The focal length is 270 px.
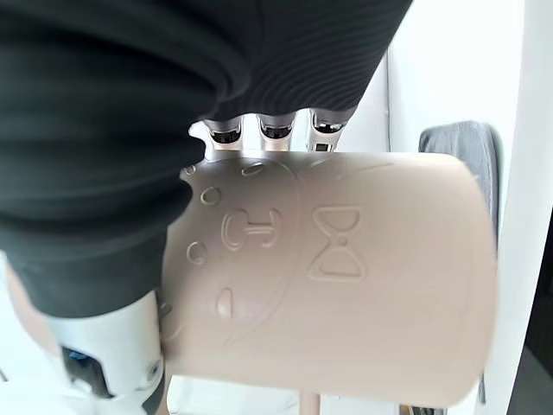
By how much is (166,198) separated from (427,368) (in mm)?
88

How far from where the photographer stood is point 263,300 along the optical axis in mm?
85

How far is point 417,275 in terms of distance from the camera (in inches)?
3.16

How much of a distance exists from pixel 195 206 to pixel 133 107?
0.152 feet

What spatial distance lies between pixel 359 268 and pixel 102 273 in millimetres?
69

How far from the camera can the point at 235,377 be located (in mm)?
94

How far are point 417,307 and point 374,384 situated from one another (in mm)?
28

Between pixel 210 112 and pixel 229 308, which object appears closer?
pixel 210 112

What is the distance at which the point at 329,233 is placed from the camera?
87mm

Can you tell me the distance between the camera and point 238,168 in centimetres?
9.7

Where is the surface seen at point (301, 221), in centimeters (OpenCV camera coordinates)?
(1.3, 0.0, 8.8)

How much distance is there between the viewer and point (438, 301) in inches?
3.08

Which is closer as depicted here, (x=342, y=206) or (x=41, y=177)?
(x=41, y=177)

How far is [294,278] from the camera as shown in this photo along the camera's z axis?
85 mm

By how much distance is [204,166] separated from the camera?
0.10 m

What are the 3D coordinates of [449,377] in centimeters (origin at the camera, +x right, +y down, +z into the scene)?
(5.5, 4.6, 8.0)

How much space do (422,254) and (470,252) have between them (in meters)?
0.01

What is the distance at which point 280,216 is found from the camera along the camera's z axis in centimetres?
8.8

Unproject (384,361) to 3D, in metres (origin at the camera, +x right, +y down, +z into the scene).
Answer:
(0.036, 0.042, 0.081)

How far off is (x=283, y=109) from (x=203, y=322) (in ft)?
0.24

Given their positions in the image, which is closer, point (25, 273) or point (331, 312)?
point (25, 273)
